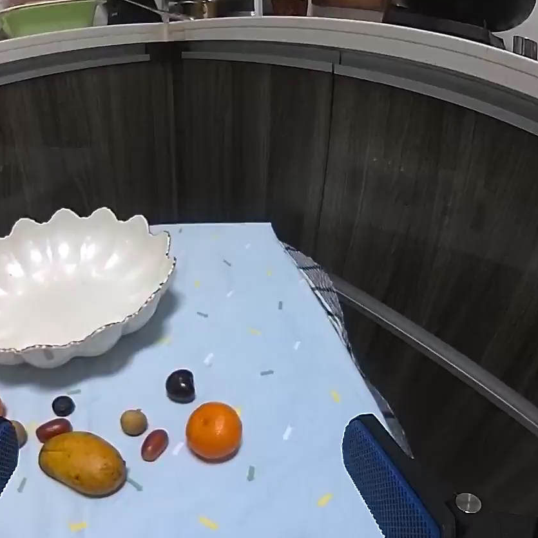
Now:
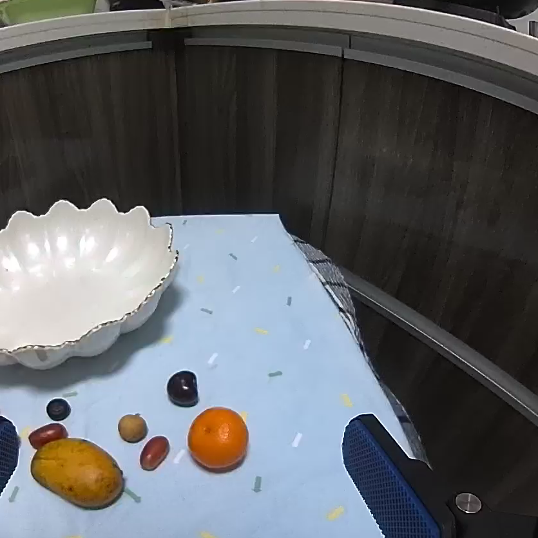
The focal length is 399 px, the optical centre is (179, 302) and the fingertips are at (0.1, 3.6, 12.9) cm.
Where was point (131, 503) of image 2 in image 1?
[133, 491]
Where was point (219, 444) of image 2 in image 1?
[215, 436]
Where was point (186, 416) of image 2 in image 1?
[184, 411]
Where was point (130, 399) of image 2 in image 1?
[131, 395]
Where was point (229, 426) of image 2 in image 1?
[225, 419]
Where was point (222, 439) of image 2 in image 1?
[217, 431]
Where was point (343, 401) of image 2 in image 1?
[332, 397]
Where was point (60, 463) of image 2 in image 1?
[67, 454]
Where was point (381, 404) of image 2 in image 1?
[369, 401]
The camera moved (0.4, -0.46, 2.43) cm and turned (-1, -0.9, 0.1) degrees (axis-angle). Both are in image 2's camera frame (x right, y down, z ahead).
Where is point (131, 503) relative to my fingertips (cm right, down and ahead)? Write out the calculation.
Same point in image 1: (133, 491)
Lens distortion: too large to triangulate
Depth by eye ≈ 26.7 cm
Right of the camera ≈ -3.6 cm
Down from the camera ≈ 14.9 cm
Offset = (right, down, depth) - fingertips = (-3.6, 14.9, 26.7) - (0.1, 3.6, 12.9) = (-3.7, 11.3, 13.8) cm
Would closing now pinch that exact spot? no
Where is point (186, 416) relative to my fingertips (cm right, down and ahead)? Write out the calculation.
Same point in image 1: (184, 411)
Lens distortion: too large to triangulate
Depth by eye ≈ 33.1 cm
Right of the camera ≈ 0.6 cm
Down from the camera ≈ 9.8 cm
Offset = (right, down, depth) - fingertips = (0.6, 9.8, 33.1) - (0.1, 3.6, 12.9) = (0.5, 6.2, 20.2) cm
Would closing now pinch that exact spot? no
